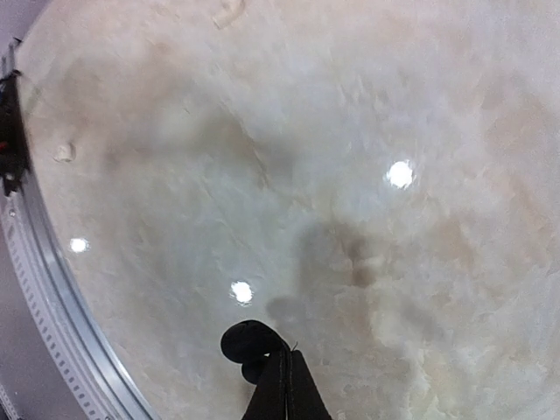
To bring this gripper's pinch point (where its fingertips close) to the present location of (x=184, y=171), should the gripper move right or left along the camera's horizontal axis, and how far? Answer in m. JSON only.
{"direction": "left", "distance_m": 0.068}

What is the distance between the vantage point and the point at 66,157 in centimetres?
24.1

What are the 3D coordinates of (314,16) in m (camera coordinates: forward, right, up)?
(0.175, 0.023, 0.132)

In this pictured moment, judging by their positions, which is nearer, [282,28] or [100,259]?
[282,28]

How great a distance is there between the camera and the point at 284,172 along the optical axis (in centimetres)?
17.8

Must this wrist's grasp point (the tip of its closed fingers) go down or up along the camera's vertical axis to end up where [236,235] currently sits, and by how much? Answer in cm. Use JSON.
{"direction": "up", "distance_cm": 3.6}

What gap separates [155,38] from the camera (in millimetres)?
213

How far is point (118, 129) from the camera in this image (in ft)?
0.72

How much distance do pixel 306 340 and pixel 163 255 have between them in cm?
11.6

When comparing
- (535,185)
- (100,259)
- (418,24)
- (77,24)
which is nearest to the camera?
(535,185)

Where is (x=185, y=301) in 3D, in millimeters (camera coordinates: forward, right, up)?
(197, -67, -65)

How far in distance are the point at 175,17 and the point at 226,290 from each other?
22.5cm

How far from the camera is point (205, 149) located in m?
0.19

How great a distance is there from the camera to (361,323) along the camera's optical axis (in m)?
0.16

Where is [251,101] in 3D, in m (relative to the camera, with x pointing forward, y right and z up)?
(0.186, -0.019, 0.070)

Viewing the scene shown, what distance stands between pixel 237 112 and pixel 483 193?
0.16 m

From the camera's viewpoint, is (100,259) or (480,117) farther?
(100,259)

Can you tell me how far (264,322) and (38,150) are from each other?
31.4cm

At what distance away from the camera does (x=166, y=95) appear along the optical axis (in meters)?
0.21

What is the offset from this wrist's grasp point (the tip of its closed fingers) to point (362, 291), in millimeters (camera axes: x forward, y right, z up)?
(71, 46, 5)

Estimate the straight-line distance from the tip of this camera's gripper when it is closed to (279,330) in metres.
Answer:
0.09

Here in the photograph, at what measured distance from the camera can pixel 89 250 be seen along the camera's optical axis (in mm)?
228

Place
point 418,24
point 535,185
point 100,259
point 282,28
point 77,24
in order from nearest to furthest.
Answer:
point 535,185, point 418,24, point 282,28, point 100,259, point 77,24

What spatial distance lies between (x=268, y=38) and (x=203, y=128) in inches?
3.06

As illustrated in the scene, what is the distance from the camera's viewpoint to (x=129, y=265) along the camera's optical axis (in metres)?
0.21

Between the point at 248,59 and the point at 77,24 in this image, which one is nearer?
the point at 248,59

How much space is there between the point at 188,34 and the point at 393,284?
0.23m
